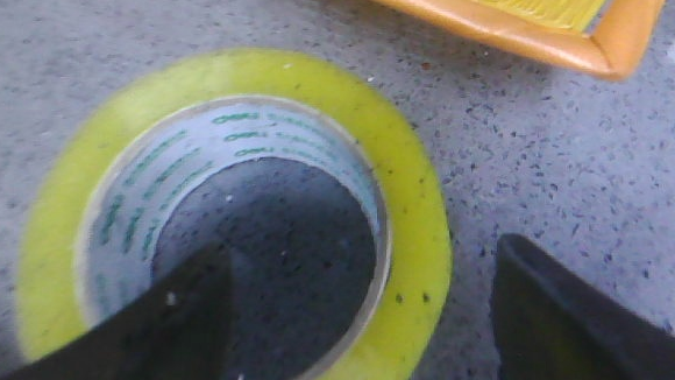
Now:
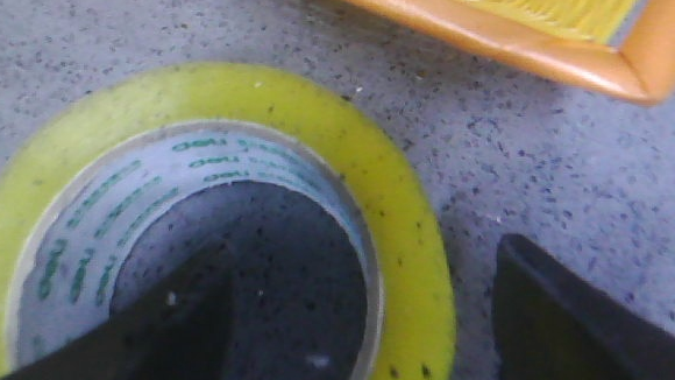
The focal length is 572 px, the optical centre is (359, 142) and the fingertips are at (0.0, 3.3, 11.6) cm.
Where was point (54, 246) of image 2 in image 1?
[114, 200]
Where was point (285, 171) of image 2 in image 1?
[306, 145]
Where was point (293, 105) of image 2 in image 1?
[316, 83]
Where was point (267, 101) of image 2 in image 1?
[294, 80]
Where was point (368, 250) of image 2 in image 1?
[378, 202]
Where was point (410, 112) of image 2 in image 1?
[415, 99]
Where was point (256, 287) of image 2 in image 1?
[280, 248]
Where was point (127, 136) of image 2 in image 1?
[178, 108]
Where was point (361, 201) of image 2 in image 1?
[373, 161]
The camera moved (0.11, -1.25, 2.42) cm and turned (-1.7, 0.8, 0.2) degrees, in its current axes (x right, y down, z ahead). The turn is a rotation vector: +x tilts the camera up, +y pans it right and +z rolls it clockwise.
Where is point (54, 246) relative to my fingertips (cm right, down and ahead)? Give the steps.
In image 1: (114, 200)
Lens distortion: small
Corrected for the turn = (114, 200) rotated by (1.7, -0.8, -0.2) degrees = (105, 184)
Shift in y = 184 − 246 = -62 px
Pixels from centre = 184 − 142 = 42 px
Depth = (focal length × move down − pixels from centre × move ahead) ÷ shift = (572 × (-1.25) − 42 × 2.42) ÷ (-62) = (-715 − 101.64) ÷ (-62) = -816.64 ÷ (-62) = 13.2 cm
Right of the camera = (x − centre x) × depth ÷ focal length = (54 − 359) × 13.2 ÷ 572 = -7.0 cm
Down from the camera = (y − centre y) × depth ÷ focal length = (246 − 142) × 13.2 ÷ 572 = 2.4 cm
Offset = (right, down, depth) − fingertips = (-7.0, 2.4, 13.2) − (0.0, 3.3, 11.6) = (-7.0, -0.9, 1.6) cm
Would the fingertips close on that exact spot? no
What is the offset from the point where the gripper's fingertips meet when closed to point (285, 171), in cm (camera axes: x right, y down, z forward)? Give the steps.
In image 1: (306, 145)
Lens distortion: small
Corrected for the turn = (306, 145) rotated by (1.7, -0.8, -0.2) degrees = (298, 128)
Shift in y = 128 − 171 = -43 px
Pixels from centre = 128 − 142 = -14 px
Depth = (focal length × move down − pixels from centre × move ahead) ÷ shift = (572 × (-1.25) − (-14) × 2.42) ÷ (-43) = (-715 − (-33.88)) ÷ (-43) = -681.12 ÷ (-43) = 15.8 cm
Right of the camera = (x − centre x) × depth ÷ focal length = (285 − 359) × 15.8 ÷ 572 = -2.0 cm
Down from the camera = (y − centre y) × depth ÷ focal length = (171 − 142) × 15.8 ÷ 572 = 0.8 cm
Offset = (right, down, depth) − fingertips = (-2.0, 0.8, 15.8) − (0.0, 3.3, 11.6) = (-2.0, -2.5, 4.2) cm
Would the fingertips close on that exact spot? no
